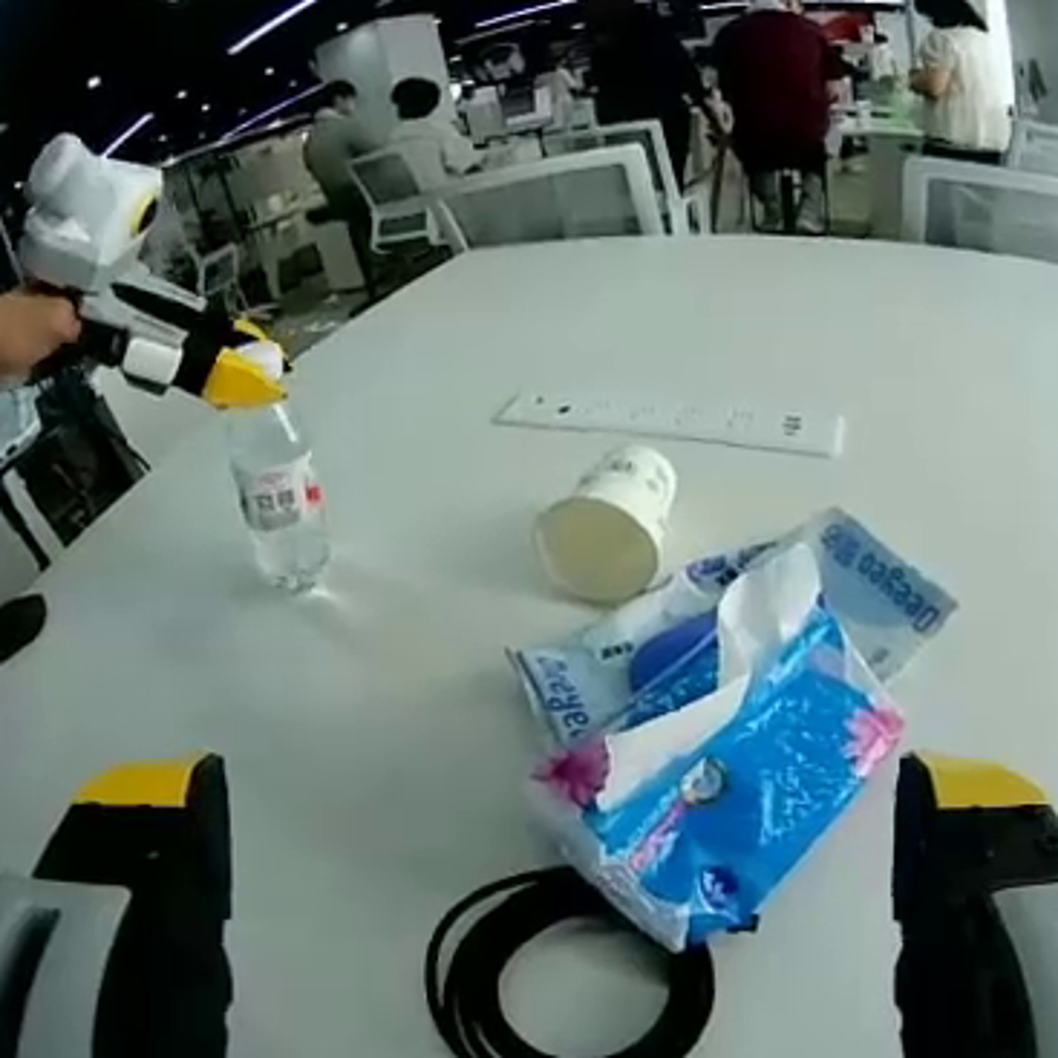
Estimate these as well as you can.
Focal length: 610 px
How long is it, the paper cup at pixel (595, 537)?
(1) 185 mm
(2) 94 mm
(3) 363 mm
(2) 94 mm

